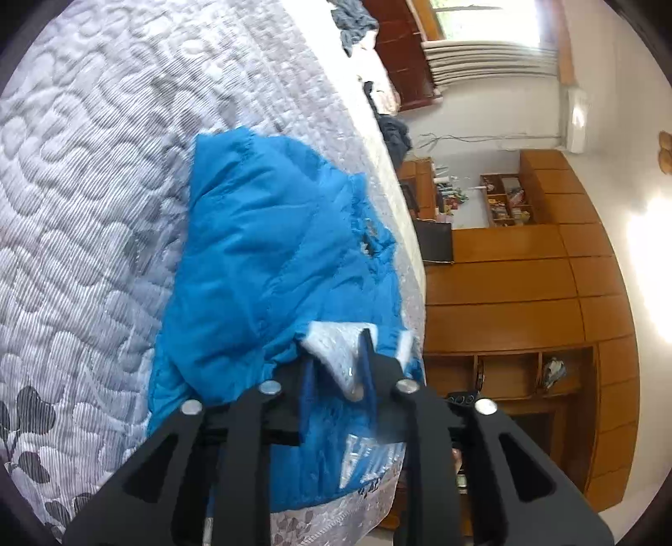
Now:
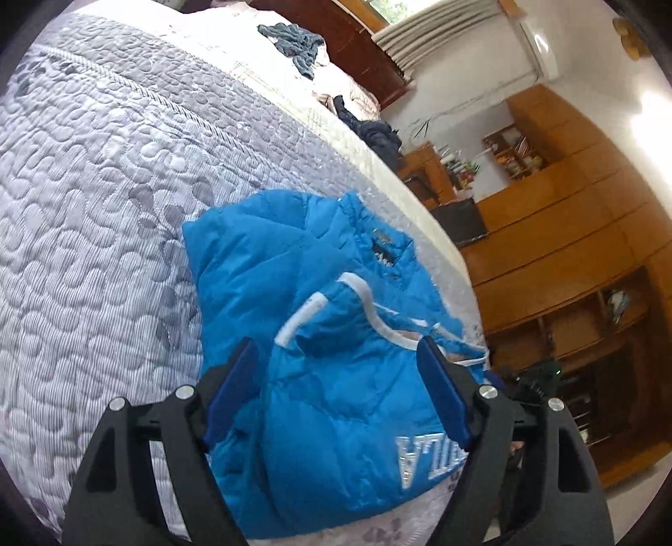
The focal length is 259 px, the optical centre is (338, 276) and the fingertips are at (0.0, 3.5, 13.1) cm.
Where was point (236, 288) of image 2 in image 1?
[242, 224]
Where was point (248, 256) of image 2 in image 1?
[267, 194]
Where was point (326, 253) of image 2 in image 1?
[335, 223]
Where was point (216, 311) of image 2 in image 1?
[209, 242]
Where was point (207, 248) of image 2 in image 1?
[222, 168]
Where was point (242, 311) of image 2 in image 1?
[240, 253]
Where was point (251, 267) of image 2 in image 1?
[265, 207]
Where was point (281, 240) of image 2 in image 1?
[302, 191]
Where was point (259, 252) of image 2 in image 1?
[279, 194]
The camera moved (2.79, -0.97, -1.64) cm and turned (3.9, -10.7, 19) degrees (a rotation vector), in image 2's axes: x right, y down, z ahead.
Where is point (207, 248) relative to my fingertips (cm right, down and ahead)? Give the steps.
Same point in image 1: (222, 168)
Lens distortion: too large to triangulate
Depth by eye ≈ 14.6 cm
Right of the camera ≈ -8.1 cm
Down from the camera ≈ -1.8 cm
From the fingertips = (right, down, depth) − fingertips = (-8.1, -1.8, 14.6) − (0.0, 3.5, 13.1) = (-8.1, -5.3, 1.5) cm
Would closing now pinch that exact spot? no
